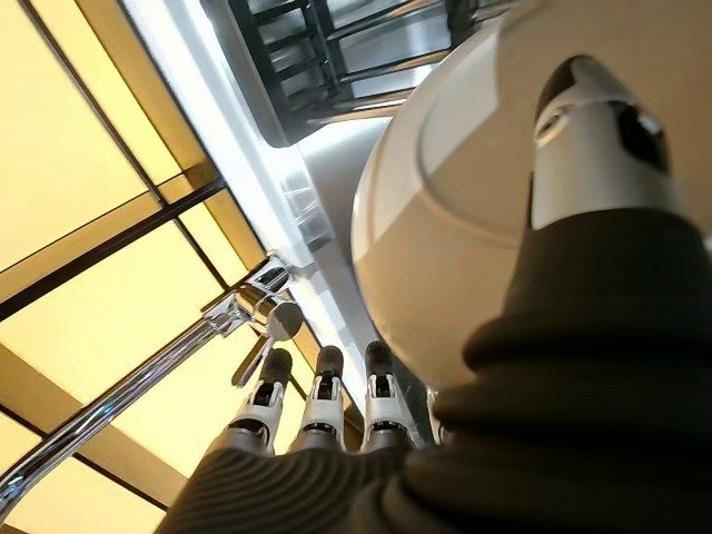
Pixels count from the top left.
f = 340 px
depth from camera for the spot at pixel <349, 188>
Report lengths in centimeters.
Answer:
40.0 centimeters
